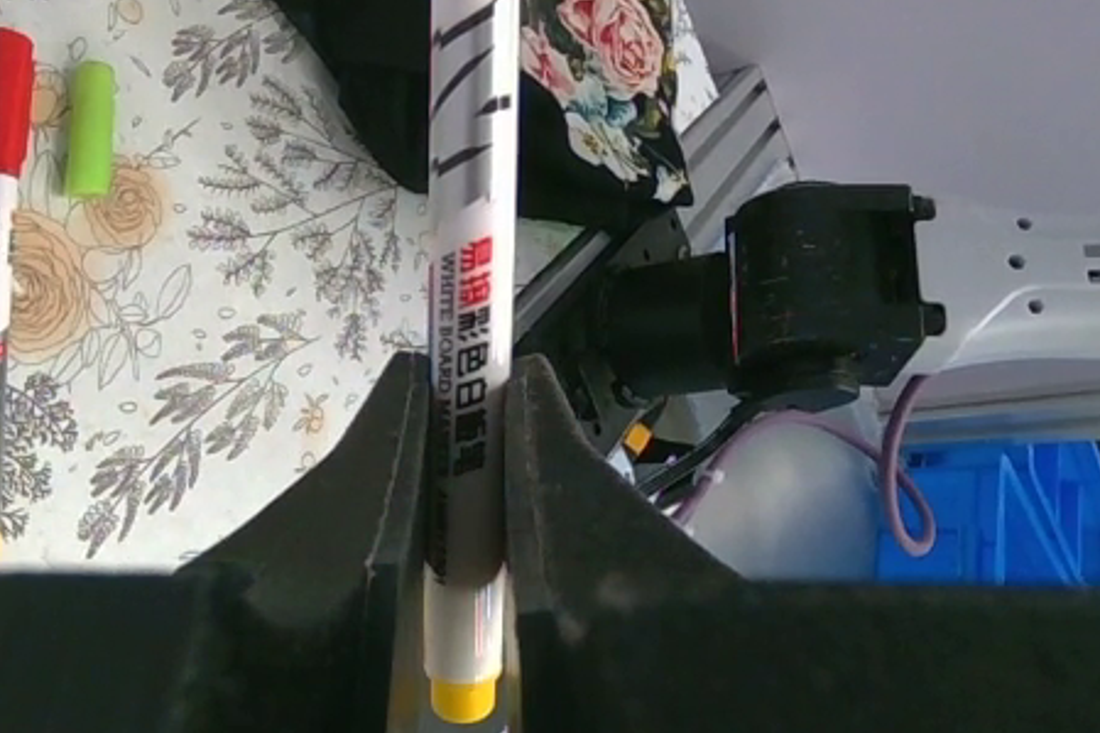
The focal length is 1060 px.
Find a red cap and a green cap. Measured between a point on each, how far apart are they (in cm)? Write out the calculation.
Red cap: pixel (11, 50), depth: about 28.8 cm
Green cap: pixel (89, 128), depth: about 30.4 cm
Gap across the image: about 2.5 cm
Depth gap = 30.4 - 28.8 = 1.6 cm
Distance = sqrt(gap across the image^2 + depth gap^2) = sqrt(2.5^2 + 1.6^2) = 3.0 cm
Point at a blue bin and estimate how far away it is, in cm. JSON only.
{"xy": [1027, 508], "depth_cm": 75.7}
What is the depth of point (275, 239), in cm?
36.3
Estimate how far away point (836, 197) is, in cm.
42.5
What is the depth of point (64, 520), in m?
0.284
